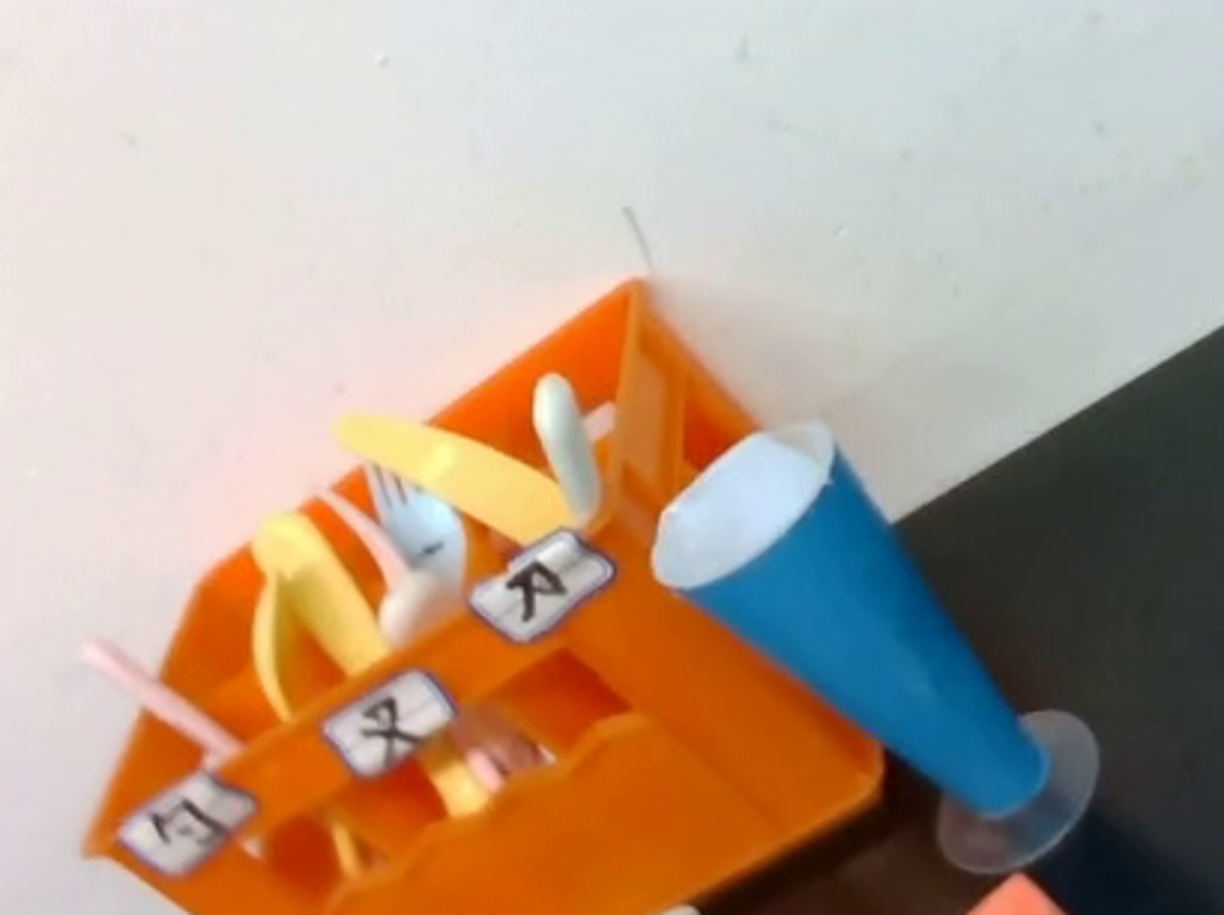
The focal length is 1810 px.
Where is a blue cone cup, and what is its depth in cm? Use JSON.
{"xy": [779, 545], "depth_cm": 43.8}
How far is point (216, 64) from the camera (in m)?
0.56
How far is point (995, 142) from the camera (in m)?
0.58
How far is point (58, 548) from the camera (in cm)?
65.9
